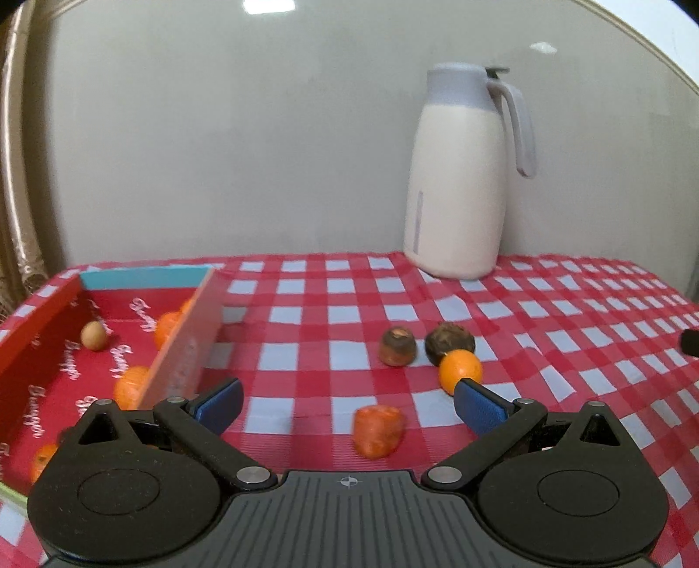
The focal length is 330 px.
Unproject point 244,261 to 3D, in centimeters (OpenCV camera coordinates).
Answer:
(-14.2, -5.3, 42.5)

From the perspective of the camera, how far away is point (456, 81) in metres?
0.288

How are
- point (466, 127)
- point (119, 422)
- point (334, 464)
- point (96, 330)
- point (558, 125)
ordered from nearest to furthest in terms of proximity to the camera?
1. point (119, 422)
2. point (334, 464)
3. point (96, 330)
4. point (466, 127)
5. point (558, 125)

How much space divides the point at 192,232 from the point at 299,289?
0.244 metres

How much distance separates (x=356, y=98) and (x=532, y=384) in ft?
1.362

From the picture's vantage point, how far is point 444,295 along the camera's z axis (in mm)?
338

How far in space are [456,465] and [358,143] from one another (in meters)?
0.450

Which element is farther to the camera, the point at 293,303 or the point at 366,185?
the point at 366,185

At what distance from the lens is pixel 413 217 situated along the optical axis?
384 millimetres

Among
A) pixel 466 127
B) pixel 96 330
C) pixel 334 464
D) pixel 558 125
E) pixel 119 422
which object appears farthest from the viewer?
pixel 558 125

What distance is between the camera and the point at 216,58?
1.138 ft

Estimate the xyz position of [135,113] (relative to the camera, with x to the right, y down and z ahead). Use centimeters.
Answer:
(-33.5, -29.4, 36.6)

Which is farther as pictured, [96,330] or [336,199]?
[336,199]

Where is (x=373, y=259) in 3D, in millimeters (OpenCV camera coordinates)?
(32, -56, 435)

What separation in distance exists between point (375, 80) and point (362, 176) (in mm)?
148

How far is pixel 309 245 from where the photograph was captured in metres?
0.496

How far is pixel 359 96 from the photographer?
0.396m

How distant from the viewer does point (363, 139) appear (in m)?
0.427

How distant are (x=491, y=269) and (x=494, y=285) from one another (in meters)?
0.036

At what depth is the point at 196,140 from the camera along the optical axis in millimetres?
403

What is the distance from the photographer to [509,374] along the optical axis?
23.7 cm

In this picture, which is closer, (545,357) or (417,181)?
(545,357)

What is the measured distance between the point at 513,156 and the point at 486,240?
200mm
